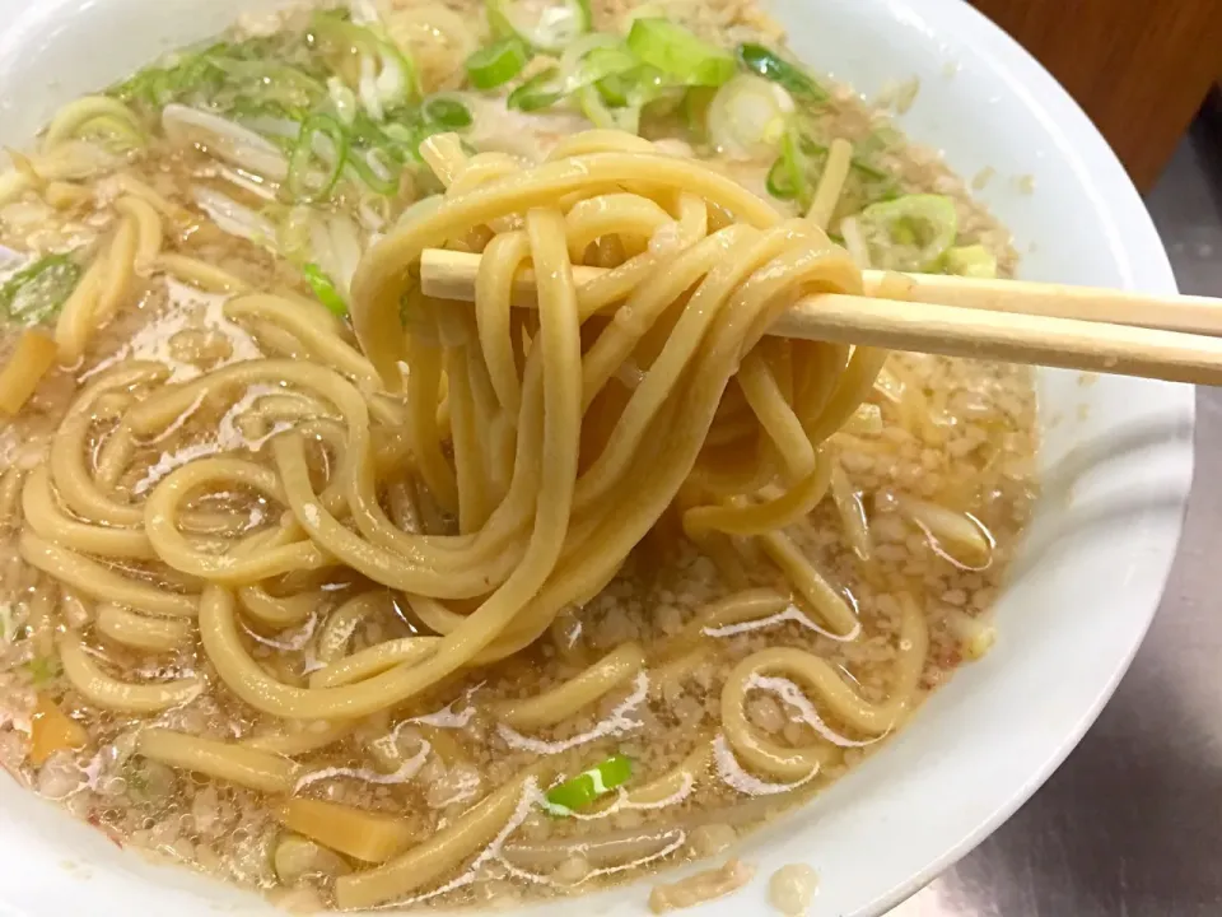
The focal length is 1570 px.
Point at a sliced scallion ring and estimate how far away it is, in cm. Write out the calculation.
Location: (680, 52)
Endpoints: (629, 31), (732, 75)
Span in pixels = sqrt((732 - 629)^2 + (75 - 31)^2) = 112 px
Physical span ≈ 2.2 cm
Depth = focal length * physical span / span in pixels = 1570 * 2.2 / 112 = 30.8 cm
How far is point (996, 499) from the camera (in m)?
0.269
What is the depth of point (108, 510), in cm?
25.9
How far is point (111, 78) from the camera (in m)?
0.308
